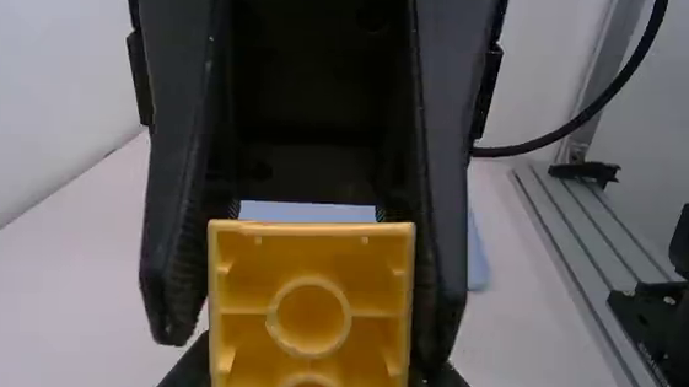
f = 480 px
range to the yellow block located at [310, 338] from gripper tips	2.5 cm
